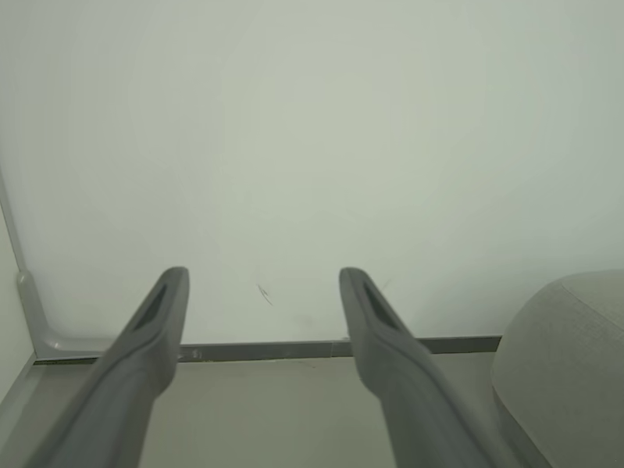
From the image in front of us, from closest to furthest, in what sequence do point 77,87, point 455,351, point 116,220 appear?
1. point 77,87
2. point 116,220
3. point 455,351

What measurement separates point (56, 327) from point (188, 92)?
56.3 centimetres

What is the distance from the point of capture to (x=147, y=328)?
0.078m

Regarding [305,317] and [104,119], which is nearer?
[104,119]

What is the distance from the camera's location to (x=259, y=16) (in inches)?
23.60

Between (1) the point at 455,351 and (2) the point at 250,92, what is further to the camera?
(1) the point at 455,351

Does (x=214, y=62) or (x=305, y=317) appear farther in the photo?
(x=305, y=317)

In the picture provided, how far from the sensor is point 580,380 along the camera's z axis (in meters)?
0.529

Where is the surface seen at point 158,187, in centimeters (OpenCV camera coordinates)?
(-28.5, -8.6, 68.2)

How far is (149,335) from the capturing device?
0.247 feet

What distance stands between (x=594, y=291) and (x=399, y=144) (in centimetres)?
37.5

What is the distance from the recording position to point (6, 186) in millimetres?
628

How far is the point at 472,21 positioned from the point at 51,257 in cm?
87.5

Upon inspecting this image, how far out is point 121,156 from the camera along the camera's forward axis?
64.9 centimetres

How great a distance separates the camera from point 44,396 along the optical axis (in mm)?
706

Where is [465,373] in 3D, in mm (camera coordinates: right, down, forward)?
(337, 309, 887)

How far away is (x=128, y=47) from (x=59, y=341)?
58.8cm

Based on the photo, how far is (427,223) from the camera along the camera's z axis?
2.631 ft

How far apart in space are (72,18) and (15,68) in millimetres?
130

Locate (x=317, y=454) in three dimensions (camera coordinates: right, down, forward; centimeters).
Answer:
(0.9, 38.4, 67.2)

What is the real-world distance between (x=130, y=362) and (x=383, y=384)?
49mm

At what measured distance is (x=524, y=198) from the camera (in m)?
0.812

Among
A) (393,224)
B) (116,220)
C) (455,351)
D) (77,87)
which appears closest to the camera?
(77,87)
